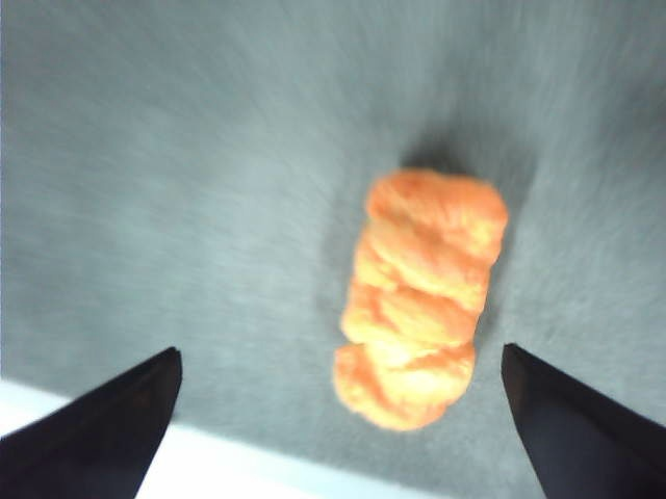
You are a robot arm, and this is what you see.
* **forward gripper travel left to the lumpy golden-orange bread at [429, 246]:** 6 cm
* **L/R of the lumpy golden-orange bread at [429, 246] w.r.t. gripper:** right
